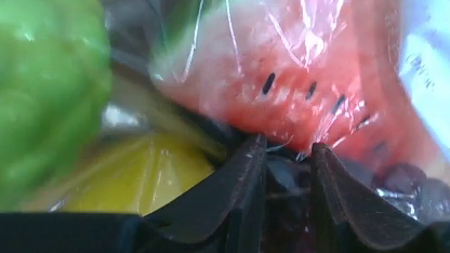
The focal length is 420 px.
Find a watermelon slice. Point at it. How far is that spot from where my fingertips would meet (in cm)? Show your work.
Where the fingertips would meet: at (285, 148), depth ≈ 14.9 cm
Watermelon slice: at (285, 54), depth ≈ 13.2 cm
Ahead = object depth − fingertip depth = 13.2 − 14.9 = -1.7 cm
Right of the fingertips ≈ 0.0 cm
Down from the fingertips ≈ -3.1 cm
Straight-line distance = √(ahead² + right² + down²) = √((-1.7)² + 0.0² + (-3.1)²) = 3.5 cm
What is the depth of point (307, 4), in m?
0.130
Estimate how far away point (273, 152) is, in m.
0.144
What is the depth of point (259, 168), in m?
0.117
